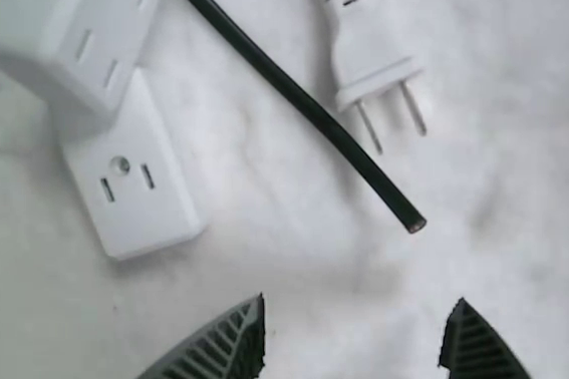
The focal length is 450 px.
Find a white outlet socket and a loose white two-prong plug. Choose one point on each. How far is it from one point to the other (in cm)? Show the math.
White outlet socket: at (134, 186), depth ≈ 12.3 cm
Loose white two-prong plug: at (375, 61), depth ≈ 11.9 cm
Difference across the image ≈ 7.2 cm
Depth difference = 12.3 - 11.9 = 0.4 cm
Distance = √(difference across the image² + depth difference²) = √(7.2² + 0.4²) = 7.2 cm
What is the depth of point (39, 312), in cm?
15.9
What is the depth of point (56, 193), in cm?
14.9
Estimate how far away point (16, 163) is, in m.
0.149
